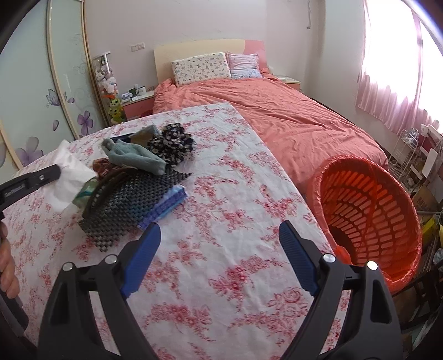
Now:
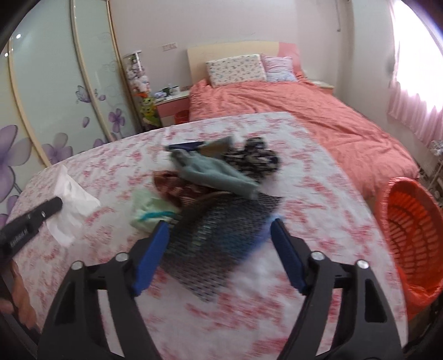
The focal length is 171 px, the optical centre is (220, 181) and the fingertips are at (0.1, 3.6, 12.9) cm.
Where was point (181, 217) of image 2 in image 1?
[101, 191]
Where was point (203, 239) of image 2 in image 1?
[115, 208]
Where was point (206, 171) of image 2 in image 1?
[125, 153]
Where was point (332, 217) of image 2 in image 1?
[246, 191]
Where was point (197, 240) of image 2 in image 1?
[110, 209]
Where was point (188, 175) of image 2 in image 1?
[112, 158]
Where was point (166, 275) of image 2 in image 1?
[92, 242]
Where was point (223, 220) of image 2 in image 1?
[133, 192]
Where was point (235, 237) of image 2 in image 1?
[139, 205]
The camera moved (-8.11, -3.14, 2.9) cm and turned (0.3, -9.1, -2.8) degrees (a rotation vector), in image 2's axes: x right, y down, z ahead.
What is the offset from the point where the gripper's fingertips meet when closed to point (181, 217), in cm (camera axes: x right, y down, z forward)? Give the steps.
Same point in image 1: (101, 191)
Lens distortion: too large to triangulate
Depth ~ 16.6 cm
Right of the camera ~ -3.9 cm
Down from the camera ~ 3.7 cm
Offset = (right, down, depth) - fingertips = (-3.9, 3.7, 16.6) - (0.1, 3.6, 12.9) = (-4.0, 0.1, 3.7) cm
Is that point where the fingertips would close? no
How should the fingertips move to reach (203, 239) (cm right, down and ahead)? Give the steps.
Same point in image 1: (115, 208)
Lens distortion: too large to triangulate
Depth ~ 15.9 cm
Right of the camera ~ -1.6 cm
Down from the camera ~ 5.7 cm
Offset = (right, down, depth) - fingertips = (-1.6, 5.7, 15.9) - (0.1, 3.6, 12.9) = (-1.7, 2.1, 3.0) cm
Is that point where the fingertips would close? no
